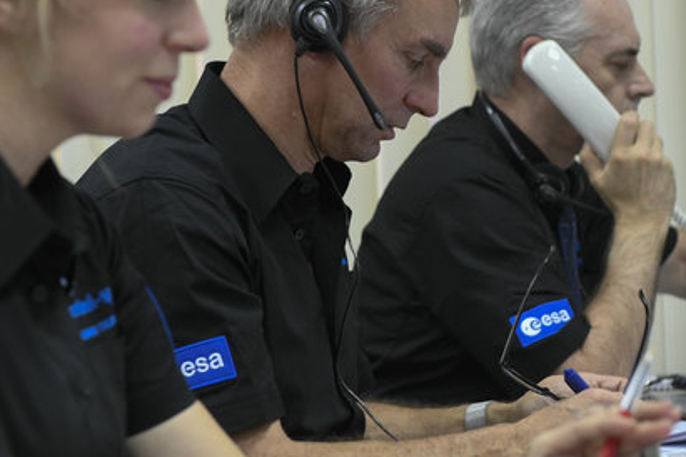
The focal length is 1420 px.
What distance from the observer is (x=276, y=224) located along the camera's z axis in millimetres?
1729

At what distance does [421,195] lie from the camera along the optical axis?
7.17 feet

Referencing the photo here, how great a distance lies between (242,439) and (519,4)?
3.84 feet

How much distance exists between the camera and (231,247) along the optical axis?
61.5 inches

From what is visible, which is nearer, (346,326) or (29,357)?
(29,357)

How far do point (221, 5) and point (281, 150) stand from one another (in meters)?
1.21

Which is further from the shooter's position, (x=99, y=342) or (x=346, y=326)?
(x=346, y=326)

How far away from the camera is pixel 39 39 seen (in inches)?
42.1

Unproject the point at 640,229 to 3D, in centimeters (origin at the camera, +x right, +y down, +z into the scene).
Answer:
(47, 0, 226)

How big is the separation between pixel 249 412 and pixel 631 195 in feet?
3.27

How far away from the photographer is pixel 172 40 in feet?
3.66

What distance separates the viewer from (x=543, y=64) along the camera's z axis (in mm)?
2263

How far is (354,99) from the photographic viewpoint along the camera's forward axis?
1810 mm

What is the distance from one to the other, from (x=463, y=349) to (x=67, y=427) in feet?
3.73

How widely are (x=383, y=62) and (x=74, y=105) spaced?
0.80m

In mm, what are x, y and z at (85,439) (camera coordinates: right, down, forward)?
(-197, 162, 1098)

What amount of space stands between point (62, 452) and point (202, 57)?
194 cm

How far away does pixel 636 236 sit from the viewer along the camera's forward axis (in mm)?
2261

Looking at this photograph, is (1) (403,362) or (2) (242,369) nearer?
(2) (242,369)

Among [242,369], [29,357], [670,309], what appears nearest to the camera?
[29,357]

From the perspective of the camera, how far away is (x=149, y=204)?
5.05 feet

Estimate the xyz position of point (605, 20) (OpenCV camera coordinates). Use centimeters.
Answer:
(45, -36, 242)

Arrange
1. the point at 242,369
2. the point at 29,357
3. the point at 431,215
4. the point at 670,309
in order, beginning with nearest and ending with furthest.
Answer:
the point at 29,357, the point at 242,369, the point at 431,215, the point at 670,309
